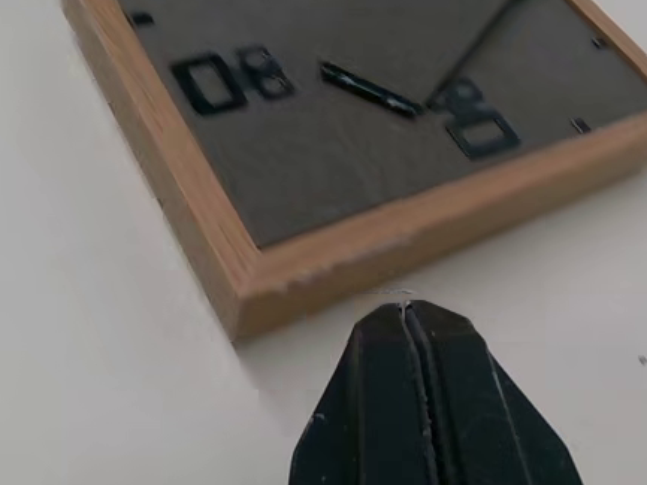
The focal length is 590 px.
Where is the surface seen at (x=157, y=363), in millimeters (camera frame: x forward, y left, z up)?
(119, 33, -24)

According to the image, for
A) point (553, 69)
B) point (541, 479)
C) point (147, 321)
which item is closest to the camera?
point (541, 479)

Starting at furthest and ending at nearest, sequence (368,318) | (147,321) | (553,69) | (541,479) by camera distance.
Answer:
(553,69)
(147,321)
(368,318)
(541,479)

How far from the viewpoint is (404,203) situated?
128 mm

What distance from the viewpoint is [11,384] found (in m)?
0.11

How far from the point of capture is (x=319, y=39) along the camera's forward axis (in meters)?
0.15

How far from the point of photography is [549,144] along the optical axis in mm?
150

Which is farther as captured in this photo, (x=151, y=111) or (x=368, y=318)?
(x=151, y=111)

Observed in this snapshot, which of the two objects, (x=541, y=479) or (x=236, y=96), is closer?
(x=541, y=479)

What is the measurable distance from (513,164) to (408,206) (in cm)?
3.3

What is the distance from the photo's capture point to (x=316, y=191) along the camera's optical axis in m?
0.12

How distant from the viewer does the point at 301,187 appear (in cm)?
12.5

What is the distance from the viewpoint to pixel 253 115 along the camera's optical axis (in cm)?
13.3

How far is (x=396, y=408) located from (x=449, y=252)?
8.8 cm

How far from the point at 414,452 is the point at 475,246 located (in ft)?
0.33

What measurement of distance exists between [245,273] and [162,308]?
0.089 feet

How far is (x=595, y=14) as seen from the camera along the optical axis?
0.19m

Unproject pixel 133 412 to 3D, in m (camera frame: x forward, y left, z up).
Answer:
(0.112, 0.036, -0.032)

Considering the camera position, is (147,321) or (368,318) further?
(147,321)

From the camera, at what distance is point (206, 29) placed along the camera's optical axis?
0.15 metres

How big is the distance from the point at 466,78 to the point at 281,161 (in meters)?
0.06

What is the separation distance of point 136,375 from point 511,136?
0.10m

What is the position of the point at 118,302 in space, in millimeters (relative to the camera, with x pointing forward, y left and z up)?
(125, 43, -13)
